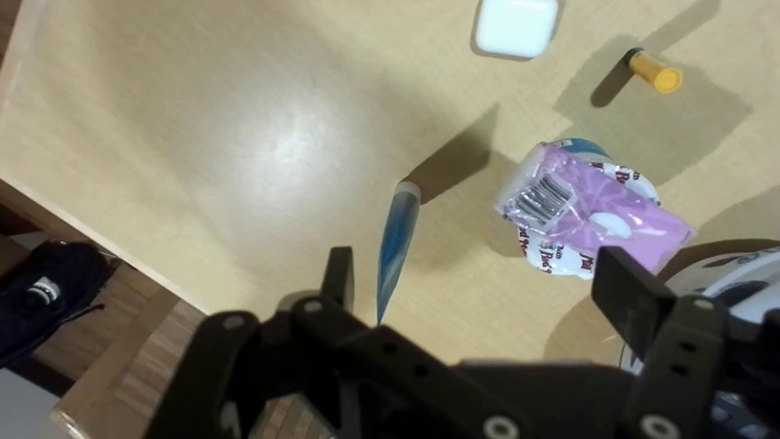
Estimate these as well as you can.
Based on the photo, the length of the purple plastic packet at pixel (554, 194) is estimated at 0.11 metres.
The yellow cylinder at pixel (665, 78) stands 0.07 metres high.
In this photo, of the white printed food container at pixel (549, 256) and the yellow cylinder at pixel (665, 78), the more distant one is the white printed food container.
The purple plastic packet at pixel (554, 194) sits 0.28 metres from the camera.
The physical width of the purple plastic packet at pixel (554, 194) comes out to 0.05 metres.
